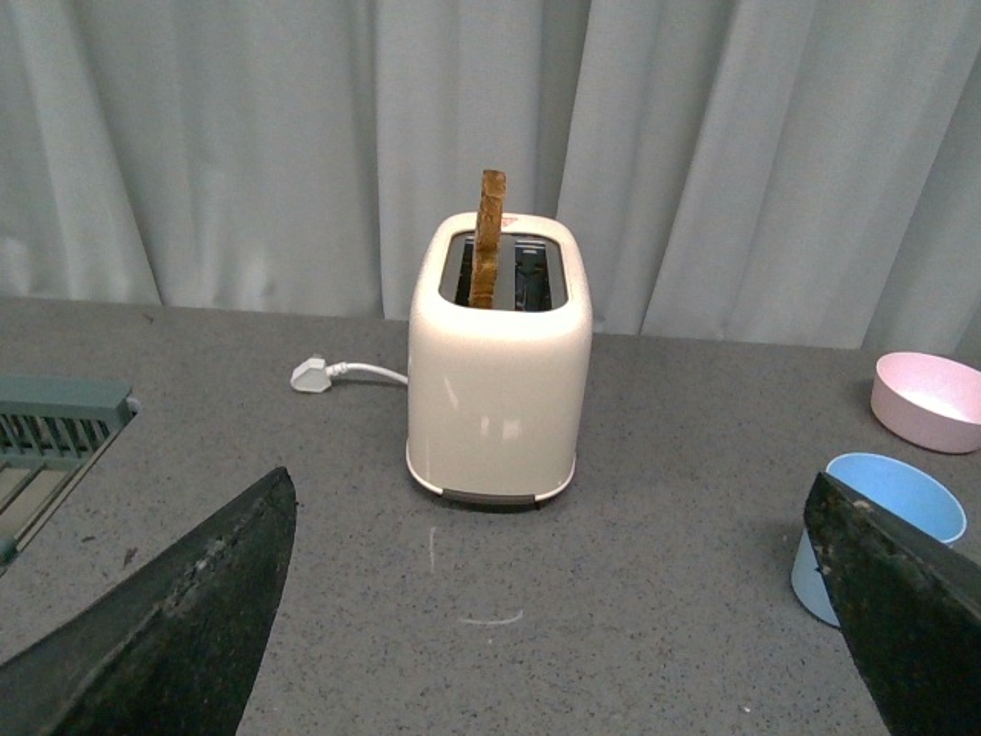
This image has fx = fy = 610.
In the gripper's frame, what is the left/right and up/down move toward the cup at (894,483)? You'd move 26.2cm to the right and 19.9cm down.
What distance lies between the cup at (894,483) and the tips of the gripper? The fingertips are 40.6cm from the cup at (894,483).
